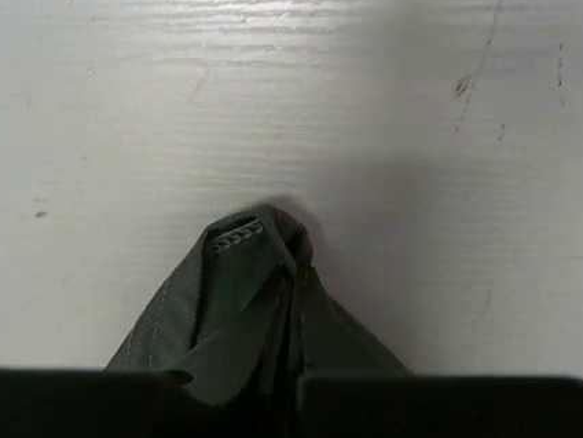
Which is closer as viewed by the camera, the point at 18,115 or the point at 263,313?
the point at 263,313

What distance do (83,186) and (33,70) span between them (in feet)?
0.107

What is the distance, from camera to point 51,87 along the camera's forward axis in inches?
5.67

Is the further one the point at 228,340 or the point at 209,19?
the point at 209,19

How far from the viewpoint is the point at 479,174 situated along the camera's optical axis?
0.135 meters

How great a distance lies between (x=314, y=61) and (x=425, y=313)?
0.075 meters

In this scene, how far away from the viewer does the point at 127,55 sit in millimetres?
138

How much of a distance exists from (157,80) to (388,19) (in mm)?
60

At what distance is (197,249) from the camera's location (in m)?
0.144

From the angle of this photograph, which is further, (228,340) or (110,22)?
(110,22)

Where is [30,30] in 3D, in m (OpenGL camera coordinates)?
(-0.067, 0.048, -0.140)

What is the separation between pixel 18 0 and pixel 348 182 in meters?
0.096

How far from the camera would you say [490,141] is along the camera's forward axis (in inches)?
5.20

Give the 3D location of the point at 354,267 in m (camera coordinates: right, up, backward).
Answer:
(0.017, -0.014, -0.149)

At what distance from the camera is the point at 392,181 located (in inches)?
5.49

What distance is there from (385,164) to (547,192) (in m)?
0.042

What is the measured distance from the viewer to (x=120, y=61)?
0.139m

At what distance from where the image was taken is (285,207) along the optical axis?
0.146 m

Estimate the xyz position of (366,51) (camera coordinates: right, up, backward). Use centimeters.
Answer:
(1.8, 4.1, -13.0)

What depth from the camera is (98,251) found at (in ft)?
0.520
